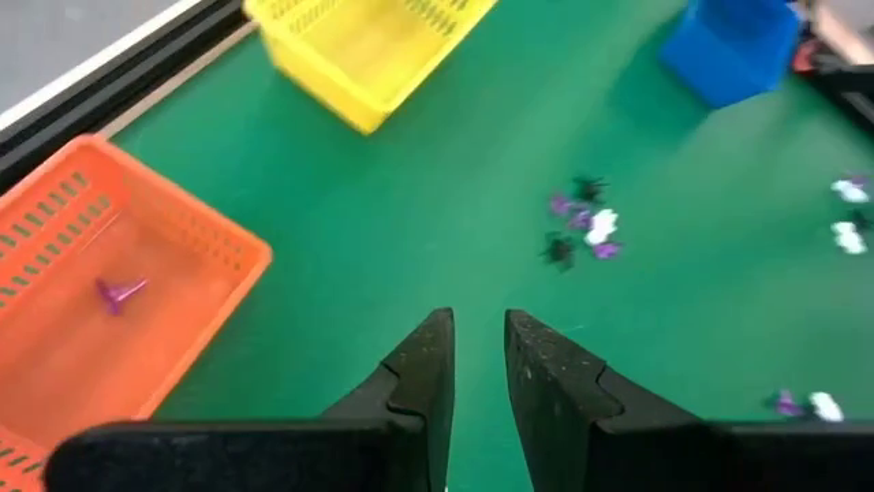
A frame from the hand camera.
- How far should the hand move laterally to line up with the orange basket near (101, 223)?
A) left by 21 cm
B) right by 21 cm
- A) left by 21 cm
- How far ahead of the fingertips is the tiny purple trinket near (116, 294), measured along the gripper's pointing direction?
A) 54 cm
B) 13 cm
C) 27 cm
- B) 13 cm
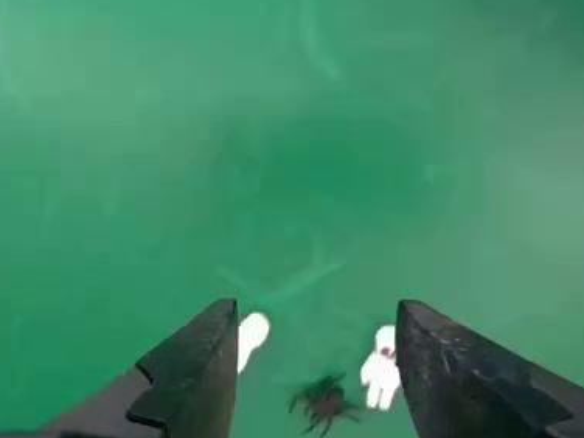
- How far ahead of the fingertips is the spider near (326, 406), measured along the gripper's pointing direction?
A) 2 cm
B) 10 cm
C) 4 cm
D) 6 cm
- B) 10 cm
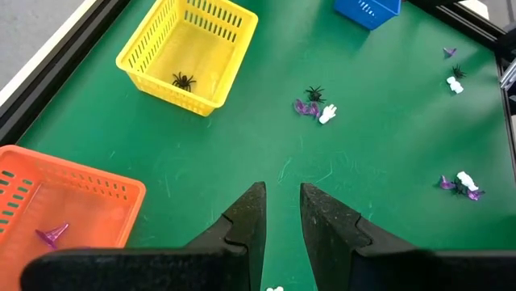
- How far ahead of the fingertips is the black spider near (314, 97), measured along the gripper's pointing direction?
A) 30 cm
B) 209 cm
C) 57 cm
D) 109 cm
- A) 30 cm
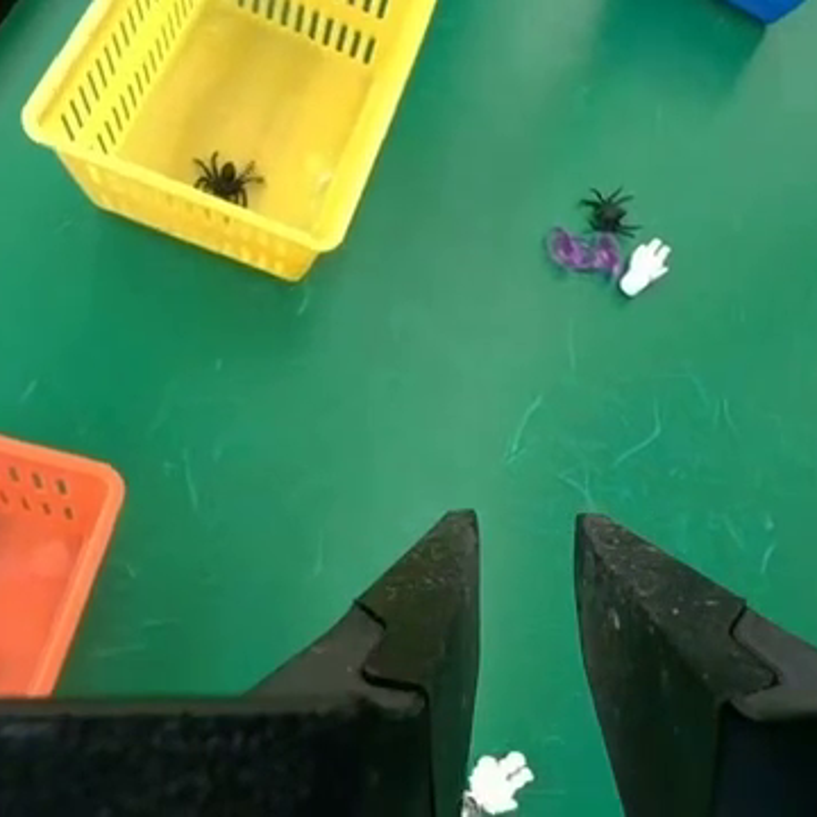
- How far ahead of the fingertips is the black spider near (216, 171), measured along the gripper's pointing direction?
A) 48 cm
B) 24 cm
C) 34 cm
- B) 24 cm
